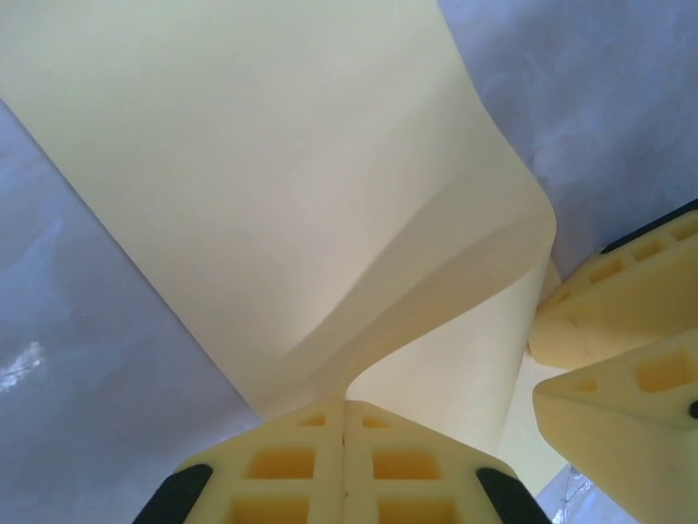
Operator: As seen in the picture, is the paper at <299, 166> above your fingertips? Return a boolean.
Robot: true
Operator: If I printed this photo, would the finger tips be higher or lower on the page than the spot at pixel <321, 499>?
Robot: higher
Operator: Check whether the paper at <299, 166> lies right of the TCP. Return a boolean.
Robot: false
